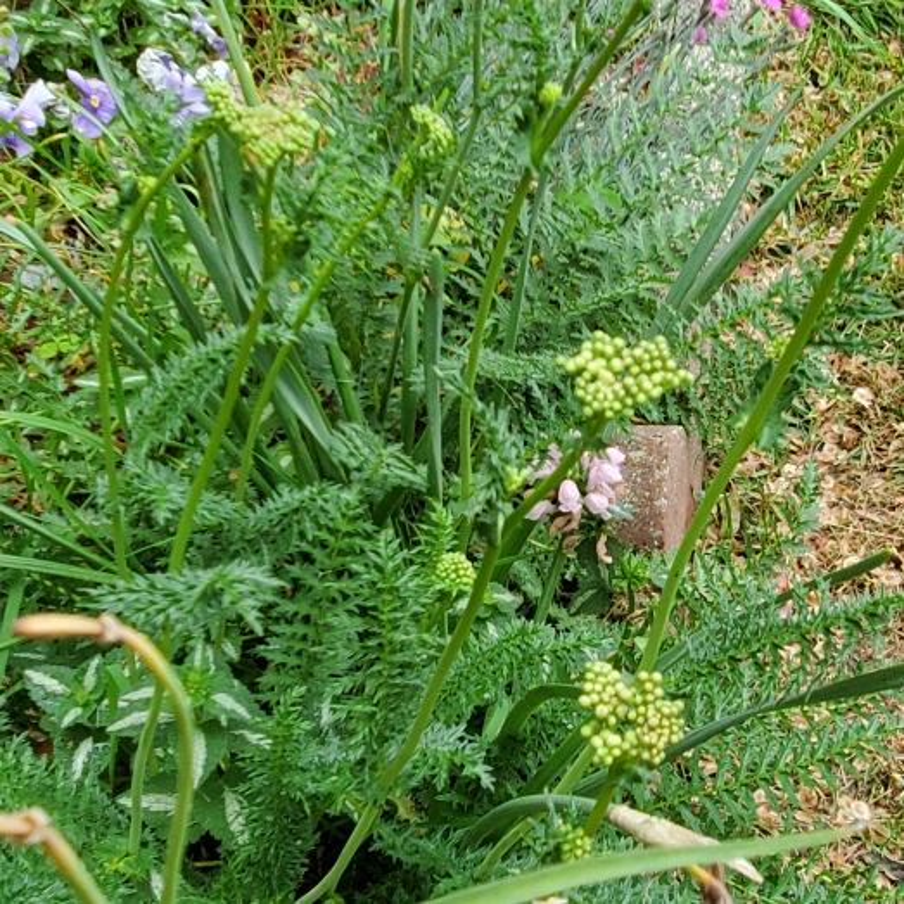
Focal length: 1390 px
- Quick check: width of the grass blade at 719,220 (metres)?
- 0.012m.
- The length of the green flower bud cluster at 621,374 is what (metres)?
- 0.054m.
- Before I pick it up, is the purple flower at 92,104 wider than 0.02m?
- Yes.
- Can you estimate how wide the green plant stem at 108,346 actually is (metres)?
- 0.006m.
